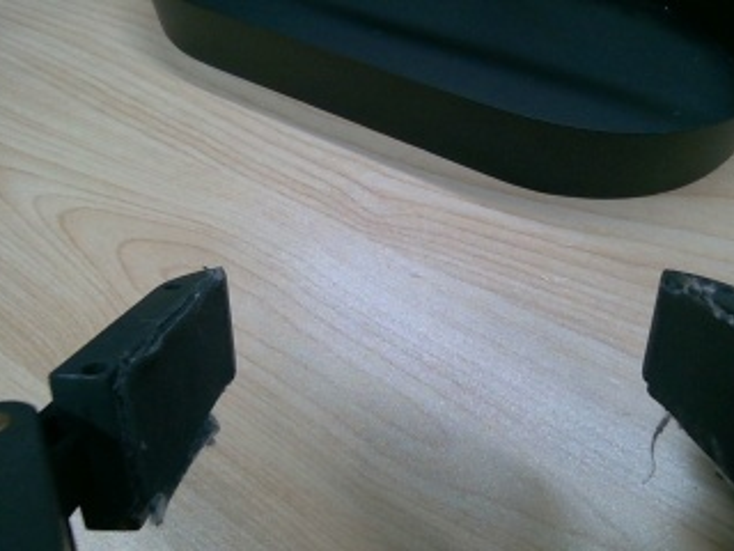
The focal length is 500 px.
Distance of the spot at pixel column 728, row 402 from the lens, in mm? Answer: 72 millimetres, roughly.
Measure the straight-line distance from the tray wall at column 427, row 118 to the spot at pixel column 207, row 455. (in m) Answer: approx 0.131 metres
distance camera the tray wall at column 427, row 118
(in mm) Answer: Estimated at 180 millimetres.
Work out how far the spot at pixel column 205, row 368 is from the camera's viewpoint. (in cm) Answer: Roughly 8.5 centimetres.
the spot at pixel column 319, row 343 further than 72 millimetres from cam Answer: Yes.
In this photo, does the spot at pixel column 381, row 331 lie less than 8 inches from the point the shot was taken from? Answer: Yes.
